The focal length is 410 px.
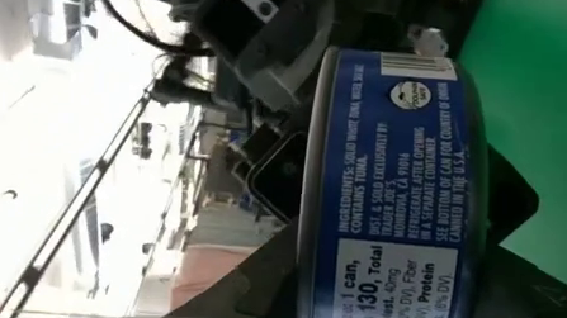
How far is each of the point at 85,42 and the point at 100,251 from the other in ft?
7.60

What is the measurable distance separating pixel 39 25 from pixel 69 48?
27.2 cm

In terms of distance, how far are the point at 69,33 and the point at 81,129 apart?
0.90 m

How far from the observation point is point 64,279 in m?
4.40

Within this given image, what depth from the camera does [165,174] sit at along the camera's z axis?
197.77 inches

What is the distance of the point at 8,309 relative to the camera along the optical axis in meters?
2.76

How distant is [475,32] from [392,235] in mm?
548

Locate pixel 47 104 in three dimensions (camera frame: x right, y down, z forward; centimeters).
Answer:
(-200.8, -46.9, 380.0)

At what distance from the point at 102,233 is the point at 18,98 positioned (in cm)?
185.5

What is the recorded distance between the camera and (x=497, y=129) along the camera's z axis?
1.445ft

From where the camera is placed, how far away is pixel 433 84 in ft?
0.27

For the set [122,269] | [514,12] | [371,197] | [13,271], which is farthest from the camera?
[122,269]

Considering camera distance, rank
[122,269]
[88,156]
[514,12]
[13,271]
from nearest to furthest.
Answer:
[514,12] → [13,271] → [88,156] → [122,269]

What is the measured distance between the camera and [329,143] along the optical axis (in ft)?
0.25

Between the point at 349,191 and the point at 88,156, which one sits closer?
the point at 349,191

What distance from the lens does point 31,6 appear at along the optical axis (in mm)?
3643

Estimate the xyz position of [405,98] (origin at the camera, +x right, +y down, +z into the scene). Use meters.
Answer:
(0.025, -0.012, 0.081)

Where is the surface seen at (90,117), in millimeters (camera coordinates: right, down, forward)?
(-1815, -398, 4166)

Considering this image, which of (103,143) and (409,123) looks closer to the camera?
(409,123)

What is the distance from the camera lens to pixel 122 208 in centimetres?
491.7

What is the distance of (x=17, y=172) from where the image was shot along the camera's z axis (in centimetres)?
363.9

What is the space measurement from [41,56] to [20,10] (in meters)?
0.37
